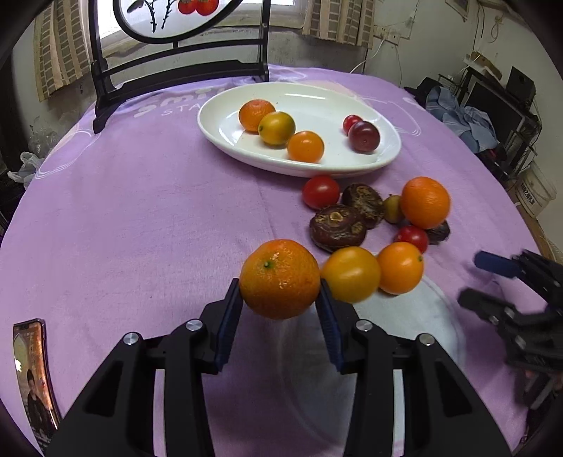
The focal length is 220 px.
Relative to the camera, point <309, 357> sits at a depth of 11.7 centimeters.
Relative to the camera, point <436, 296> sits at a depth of 14.2 centimeters.
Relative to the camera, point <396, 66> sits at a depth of 84.1 centimeters.
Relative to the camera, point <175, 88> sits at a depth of 34.5 centimeters.
